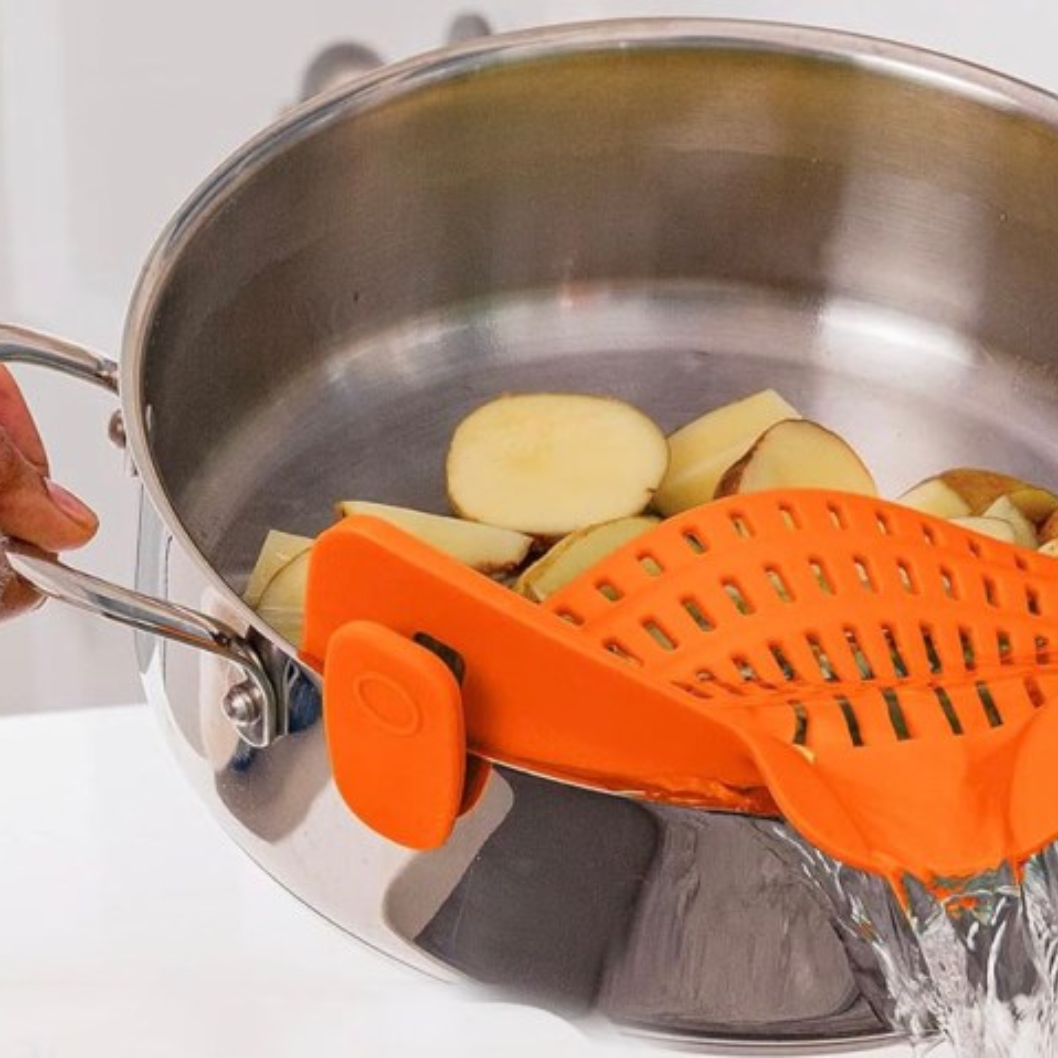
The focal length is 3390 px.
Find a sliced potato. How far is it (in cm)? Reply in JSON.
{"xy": [553, 462], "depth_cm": 81.8}
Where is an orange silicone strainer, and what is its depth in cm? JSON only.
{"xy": [827, 661], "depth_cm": 66.3}
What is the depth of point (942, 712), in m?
0.643
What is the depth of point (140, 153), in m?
1.084
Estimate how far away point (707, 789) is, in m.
0.634
